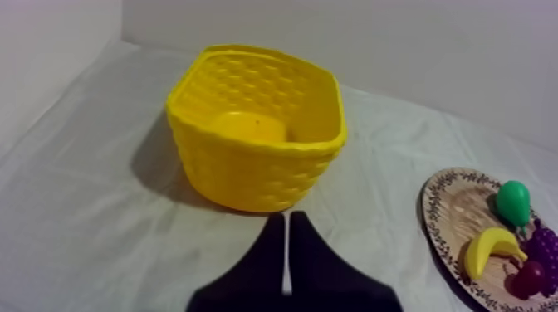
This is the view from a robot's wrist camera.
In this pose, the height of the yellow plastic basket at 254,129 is 11 cm.
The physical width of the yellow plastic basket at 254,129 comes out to 17 cm.
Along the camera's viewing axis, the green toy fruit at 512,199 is 43 cm out.
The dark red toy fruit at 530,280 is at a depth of 31 cm.
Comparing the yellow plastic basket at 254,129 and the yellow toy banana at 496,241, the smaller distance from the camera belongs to the yellow toy banana.
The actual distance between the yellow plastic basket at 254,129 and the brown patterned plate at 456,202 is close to 35 cm.
